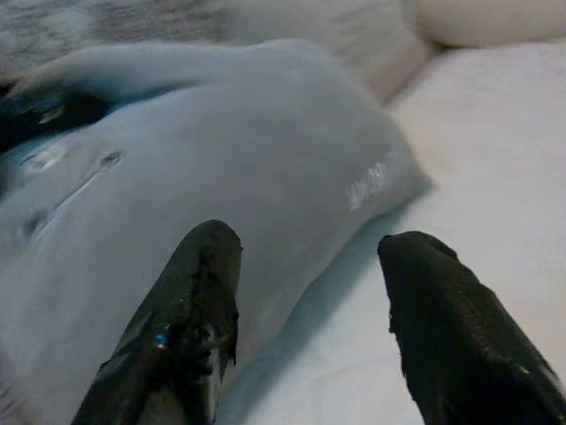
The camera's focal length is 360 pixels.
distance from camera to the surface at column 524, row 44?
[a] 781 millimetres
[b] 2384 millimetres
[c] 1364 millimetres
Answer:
[a] 781 millimetres
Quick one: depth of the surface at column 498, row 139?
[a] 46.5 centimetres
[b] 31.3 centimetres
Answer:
[a] 46.5 centimetres
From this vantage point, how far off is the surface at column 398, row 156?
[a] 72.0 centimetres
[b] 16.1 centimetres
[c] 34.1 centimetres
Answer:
[c] 34.1 centimetres
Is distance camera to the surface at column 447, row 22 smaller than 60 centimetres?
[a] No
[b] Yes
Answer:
[a] No
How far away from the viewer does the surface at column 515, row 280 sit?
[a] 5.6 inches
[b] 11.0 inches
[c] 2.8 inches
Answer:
[b] 11.0 inches
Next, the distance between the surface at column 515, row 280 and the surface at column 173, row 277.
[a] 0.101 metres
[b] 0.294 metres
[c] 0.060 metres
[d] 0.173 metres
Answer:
[b] 0.294 metres
